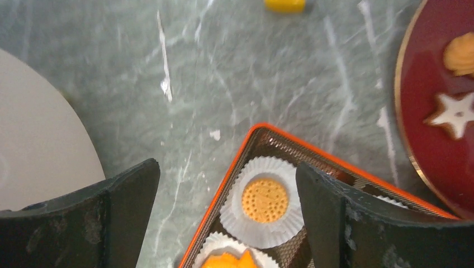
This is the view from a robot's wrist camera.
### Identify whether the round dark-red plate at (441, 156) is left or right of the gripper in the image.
right

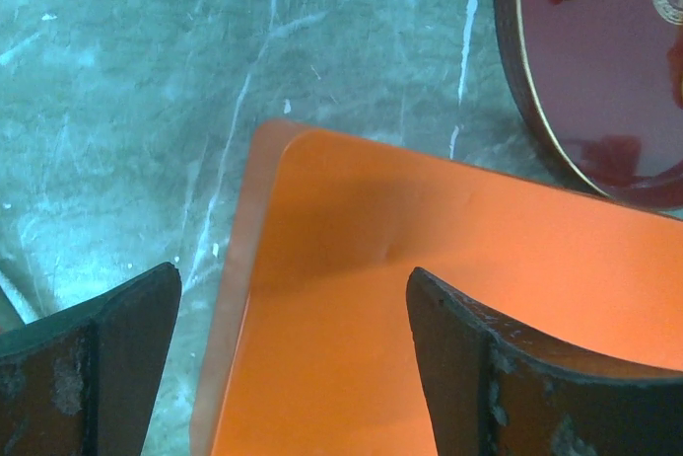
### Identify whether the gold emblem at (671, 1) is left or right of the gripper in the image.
right

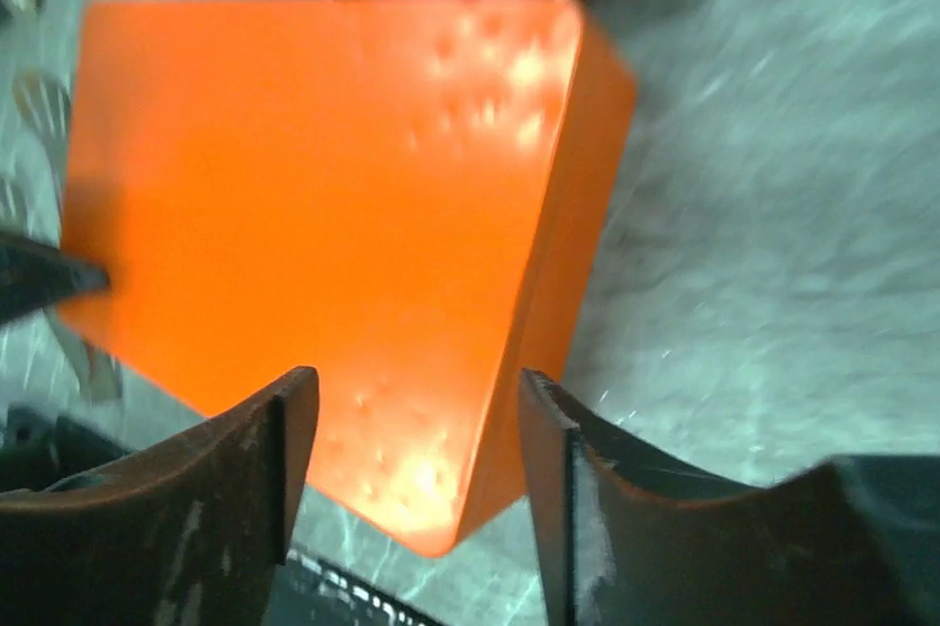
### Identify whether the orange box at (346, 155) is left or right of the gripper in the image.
left

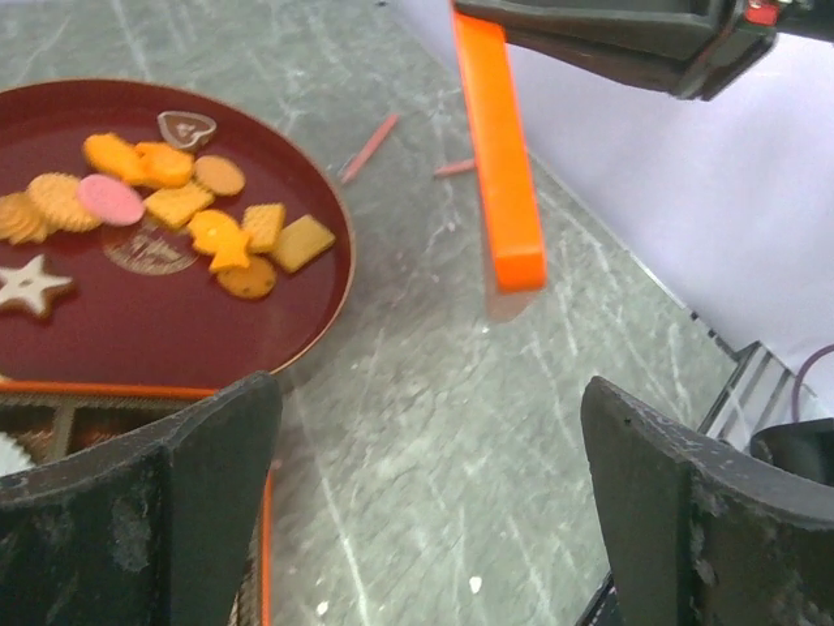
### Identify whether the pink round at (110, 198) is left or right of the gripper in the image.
left

